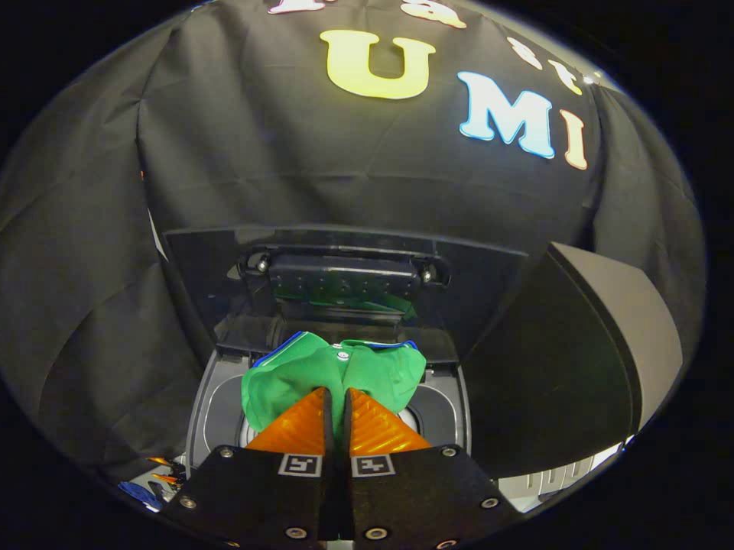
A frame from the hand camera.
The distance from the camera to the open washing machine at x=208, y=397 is 24.3 cm.
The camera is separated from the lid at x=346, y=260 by 22.3 cm.
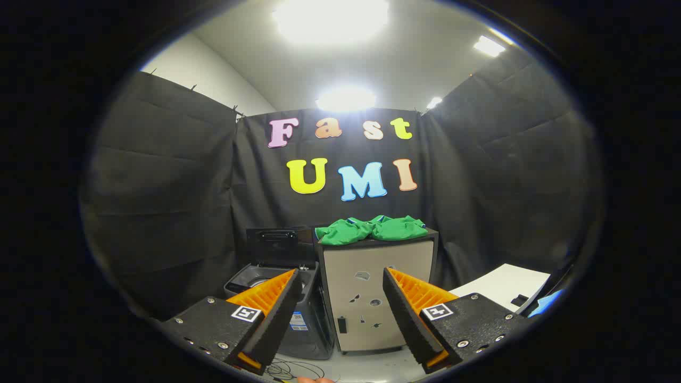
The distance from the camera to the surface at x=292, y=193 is 129.5 cm.
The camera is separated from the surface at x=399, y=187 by 132.6 cm.
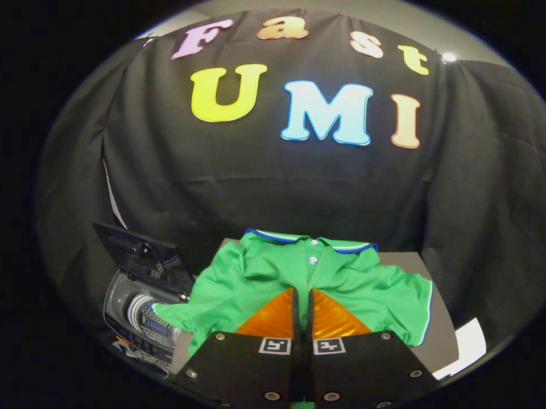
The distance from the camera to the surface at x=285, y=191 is 79.0 cm.
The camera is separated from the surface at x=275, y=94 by 61.5 cm.
